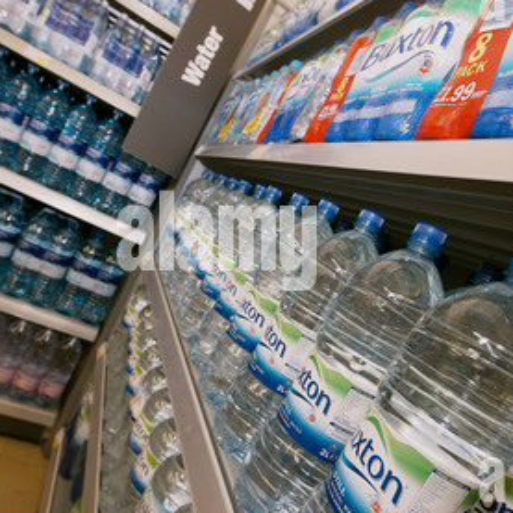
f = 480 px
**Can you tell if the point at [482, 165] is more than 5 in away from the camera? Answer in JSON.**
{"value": true}

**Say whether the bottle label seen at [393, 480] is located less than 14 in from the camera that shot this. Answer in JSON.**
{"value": true}

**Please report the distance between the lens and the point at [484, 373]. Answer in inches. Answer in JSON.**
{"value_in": 13.7}

